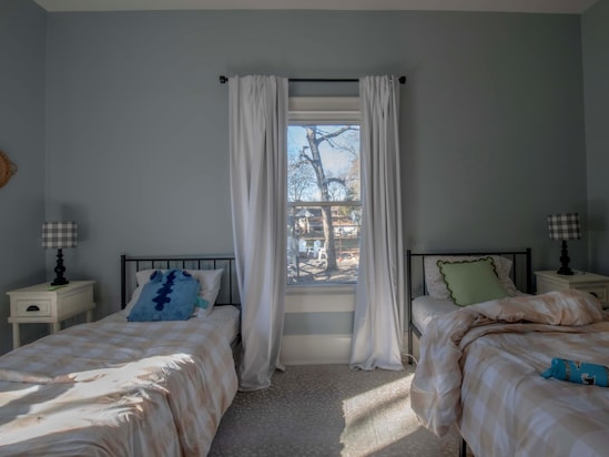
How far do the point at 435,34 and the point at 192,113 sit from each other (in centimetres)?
236

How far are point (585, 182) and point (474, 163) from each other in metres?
1.10

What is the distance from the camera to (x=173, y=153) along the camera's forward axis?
288 centimetres

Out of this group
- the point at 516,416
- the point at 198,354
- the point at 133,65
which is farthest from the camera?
the point at 133,65

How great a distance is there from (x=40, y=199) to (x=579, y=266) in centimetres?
503

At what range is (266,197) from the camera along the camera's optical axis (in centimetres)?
268

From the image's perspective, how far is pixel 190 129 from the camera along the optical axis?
2875 millimetres

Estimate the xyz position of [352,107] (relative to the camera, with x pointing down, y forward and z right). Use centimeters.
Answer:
(-111, 279, 44)

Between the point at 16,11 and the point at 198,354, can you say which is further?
the point at 16,11

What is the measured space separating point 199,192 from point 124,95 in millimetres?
1106

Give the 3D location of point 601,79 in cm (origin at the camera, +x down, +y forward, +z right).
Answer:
(-134, 263, 268)

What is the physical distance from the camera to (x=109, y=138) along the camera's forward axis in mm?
2909

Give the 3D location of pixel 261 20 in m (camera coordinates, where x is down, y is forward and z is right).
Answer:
(-1.90, 2.84, -0.39)

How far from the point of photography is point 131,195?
9.53ft

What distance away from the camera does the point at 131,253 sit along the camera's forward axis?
114 inches

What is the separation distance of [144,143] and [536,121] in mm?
3644

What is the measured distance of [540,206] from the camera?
9.19ft

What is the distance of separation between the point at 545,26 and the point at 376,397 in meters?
3.65

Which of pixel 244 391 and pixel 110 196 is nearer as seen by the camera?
pixel 244 391

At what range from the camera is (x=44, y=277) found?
2937 mm

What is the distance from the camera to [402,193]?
9.26 feet

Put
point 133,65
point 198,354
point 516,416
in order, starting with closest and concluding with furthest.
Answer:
point 516,416, point 198,354, point 133,65

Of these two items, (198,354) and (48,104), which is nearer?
(198,354)
